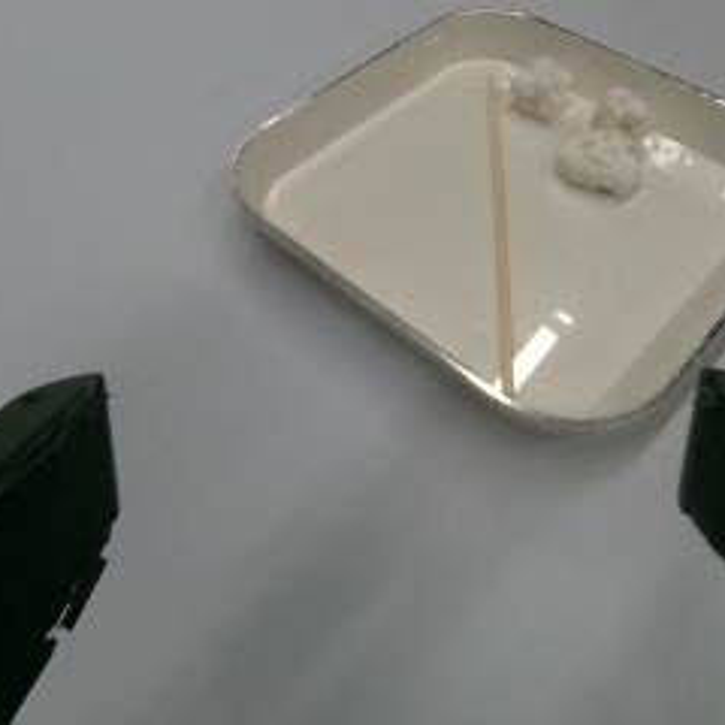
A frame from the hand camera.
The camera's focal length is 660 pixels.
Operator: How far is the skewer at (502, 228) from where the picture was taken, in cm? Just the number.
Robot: 21.3
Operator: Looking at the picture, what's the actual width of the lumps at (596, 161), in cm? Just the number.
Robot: 1.9
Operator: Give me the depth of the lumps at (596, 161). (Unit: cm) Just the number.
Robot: 21.4
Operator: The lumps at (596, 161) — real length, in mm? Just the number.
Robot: 27
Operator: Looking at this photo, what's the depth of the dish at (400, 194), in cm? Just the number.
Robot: 22.4
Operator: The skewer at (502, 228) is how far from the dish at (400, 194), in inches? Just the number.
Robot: 1.4
